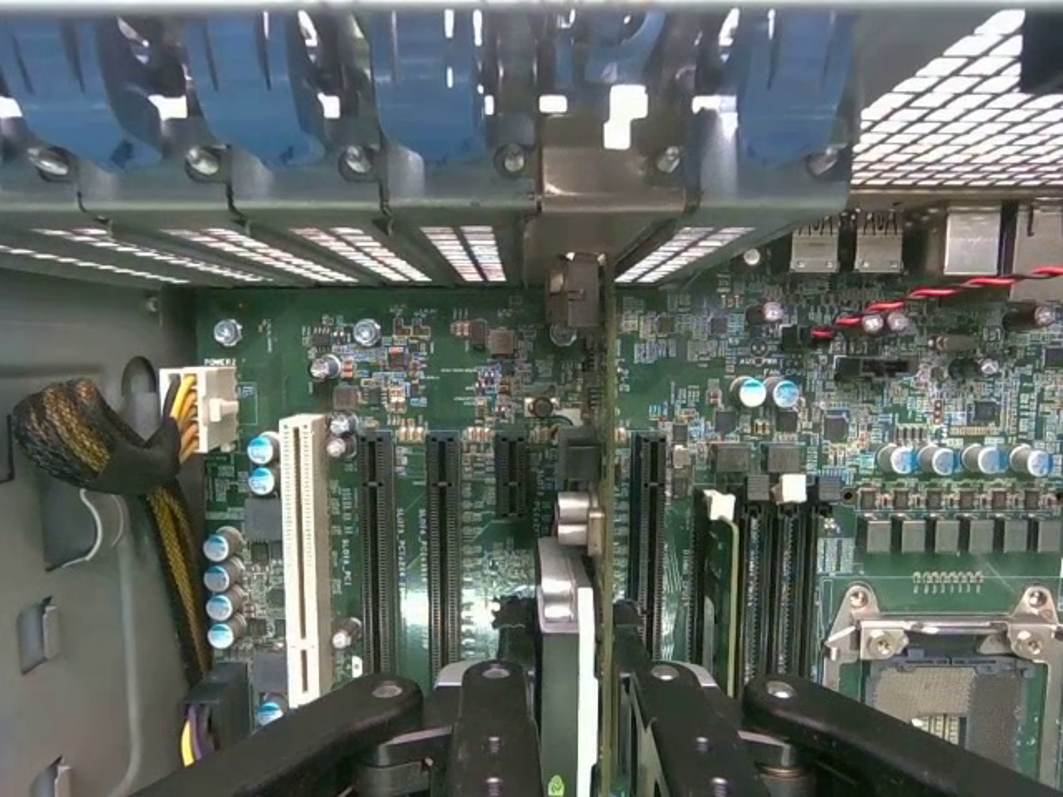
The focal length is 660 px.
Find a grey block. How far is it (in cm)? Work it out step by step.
Location: (259, 510)
Edges: (262, 498), (262, 540)
Size in the image = 540 - 498 = 42 px
Physical size ≈ 1.3 cm
Depth = focal length × physical size / size in the image = 660 × 1.3 / 42 = 20.4 cm
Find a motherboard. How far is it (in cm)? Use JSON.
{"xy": [836, 515], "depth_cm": 20.2}
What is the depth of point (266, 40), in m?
0.071
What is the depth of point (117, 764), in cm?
17.1
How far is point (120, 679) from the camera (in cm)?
17.2
